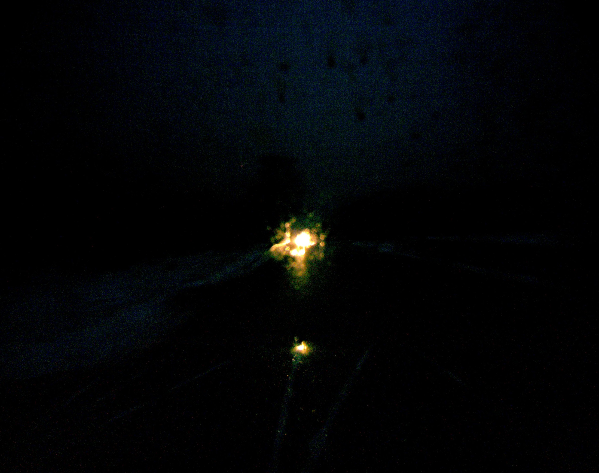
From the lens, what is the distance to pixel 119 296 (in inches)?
307

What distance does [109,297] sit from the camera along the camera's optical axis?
7624mm

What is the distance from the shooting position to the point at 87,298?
782 centimetres

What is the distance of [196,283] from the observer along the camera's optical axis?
855cm

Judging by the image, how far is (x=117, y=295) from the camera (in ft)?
25.9

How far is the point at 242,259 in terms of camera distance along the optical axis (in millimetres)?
16671

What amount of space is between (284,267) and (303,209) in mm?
27420

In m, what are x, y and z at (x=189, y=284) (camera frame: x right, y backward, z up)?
(-4.54, -8.59, -1.84)

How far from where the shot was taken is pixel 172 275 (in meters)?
11.9

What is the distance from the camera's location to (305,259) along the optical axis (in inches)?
559

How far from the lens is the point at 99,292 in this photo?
8.75 meters

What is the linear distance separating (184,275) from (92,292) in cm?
350

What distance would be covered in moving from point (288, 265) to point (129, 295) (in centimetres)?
690

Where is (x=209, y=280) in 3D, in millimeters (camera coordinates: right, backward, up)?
(-3937, -9113, -1788)

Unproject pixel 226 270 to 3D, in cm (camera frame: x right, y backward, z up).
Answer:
(-425, -1202, -182)

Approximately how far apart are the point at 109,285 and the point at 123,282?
1.78 feet
